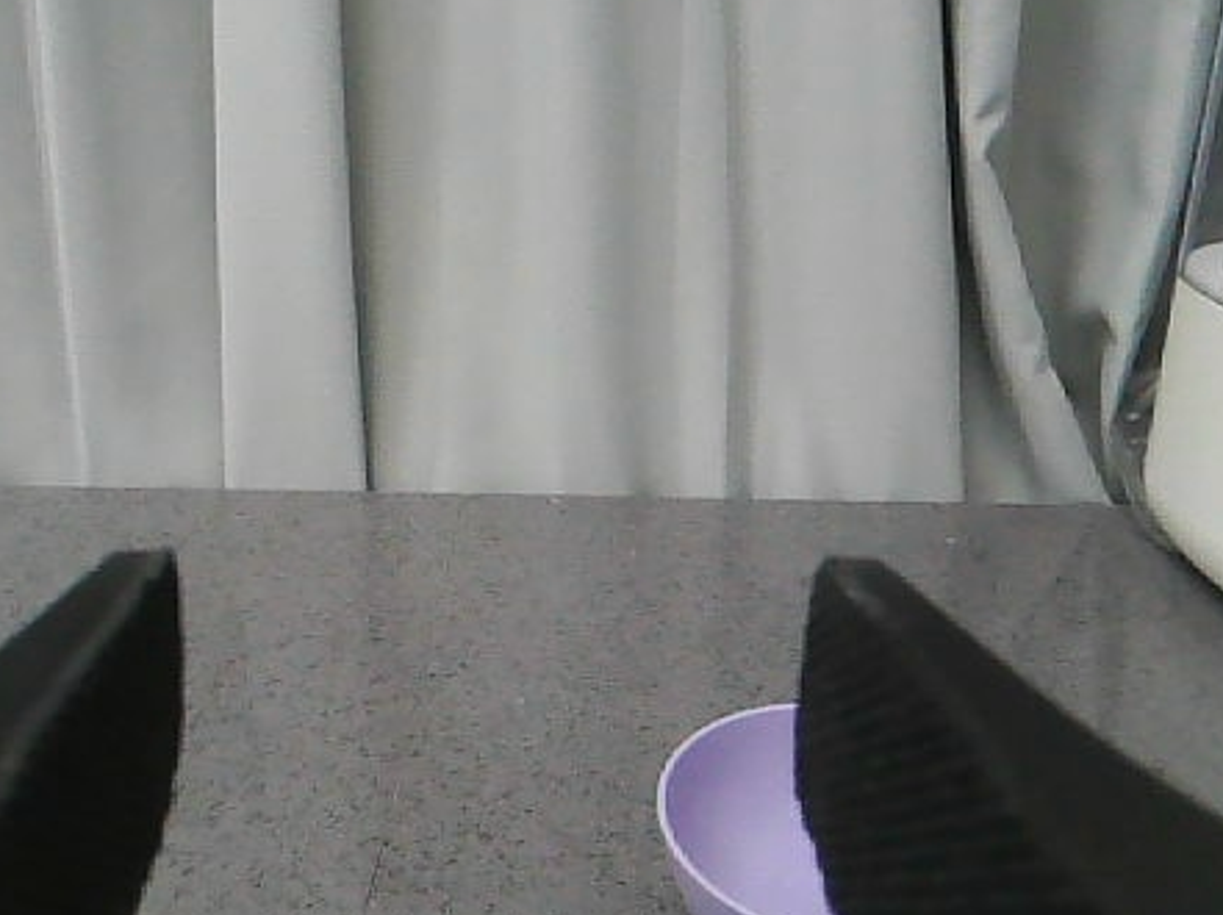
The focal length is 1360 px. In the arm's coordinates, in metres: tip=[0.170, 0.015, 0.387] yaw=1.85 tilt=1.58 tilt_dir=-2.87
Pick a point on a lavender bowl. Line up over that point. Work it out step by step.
Lavender bowl: at (727, 811)
Where the gripper would land: below the picture
Offset right in the picture ≈ 0.100 m
Offset up in the picture ≈ 0.325 m
Picture right, in the arm's axes = (cos(yaw), sin(yaw)) = (cos(1.85), sin(1.85)) = (-0.276, 0.961)
Picture up, in the arm's axes = (-sin(yaw), cos(yaw)) = (-0.961, -0.276)
Move = offset right × picture right + offset up × picture up = 0.100 × (-0.276, 0.961) + 0.325 × (-0.961, -0.276) = (-0.340, 0.006) m
Target = tip + move = (0.170, 0.015) + (-0.340, 0.006) = (-0.170, 0.021) m
Length of the move = √((-0.340)² + 0.006²) = 0.340 m
Lined up to begin with (within 0.02 m)? 0.340 ≥ 0.02, so no
